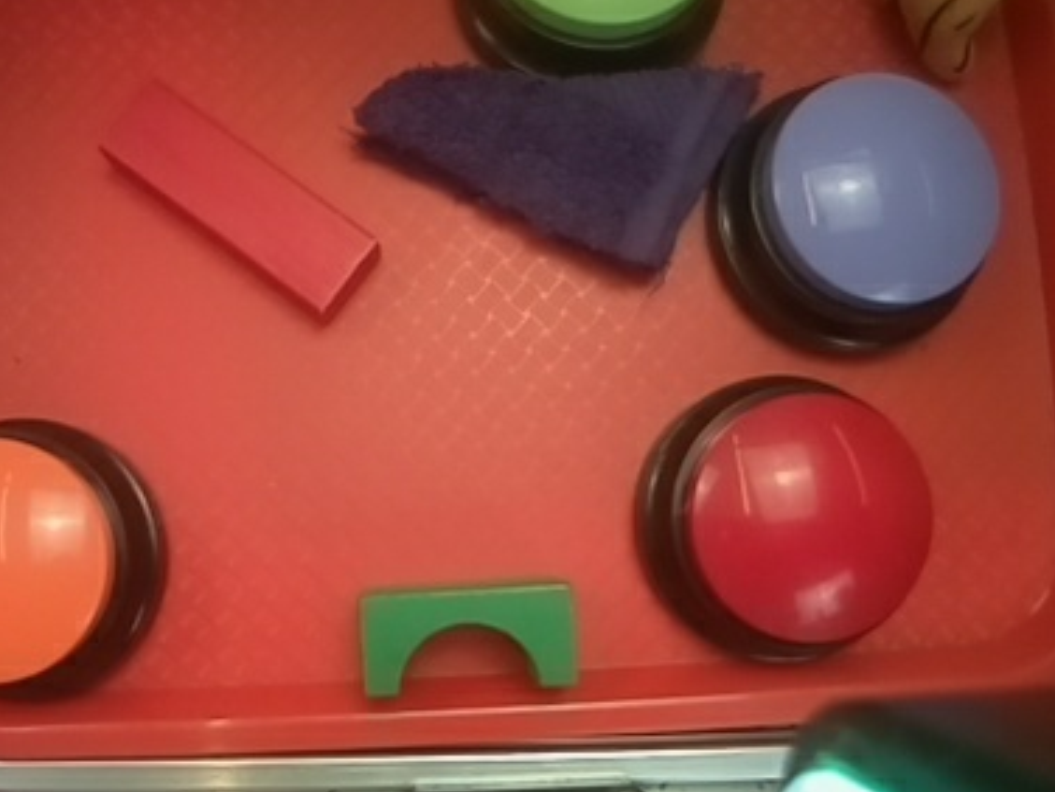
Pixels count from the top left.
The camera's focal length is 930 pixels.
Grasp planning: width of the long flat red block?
1.2 inches
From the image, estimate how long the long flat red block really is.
3.8 inches
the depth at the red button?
10.5 inches
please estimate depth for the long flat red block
11.4 inches
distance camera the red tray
11.6 inches
